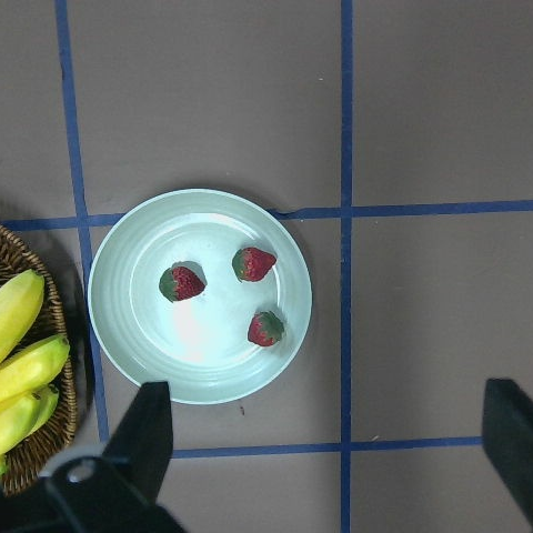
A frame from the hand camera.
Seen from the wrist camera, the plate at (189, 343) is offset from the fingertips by 0.111 metres left.
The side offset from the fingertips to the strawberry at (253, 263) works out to 0.048 metres left.
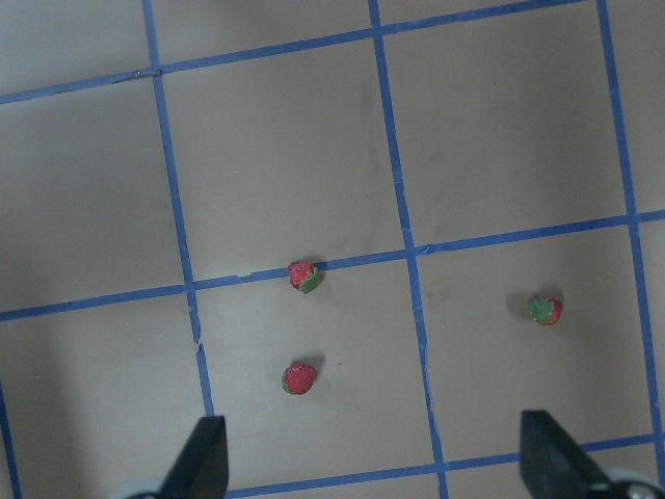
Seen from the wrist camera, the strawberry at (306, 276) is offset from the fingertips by 0.045 metres left.
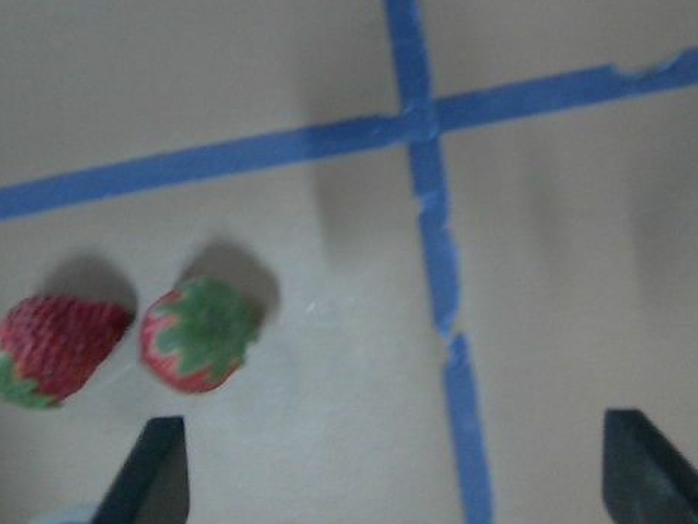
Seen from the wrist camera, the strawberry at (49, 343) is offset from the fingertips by 0.094 metres left.
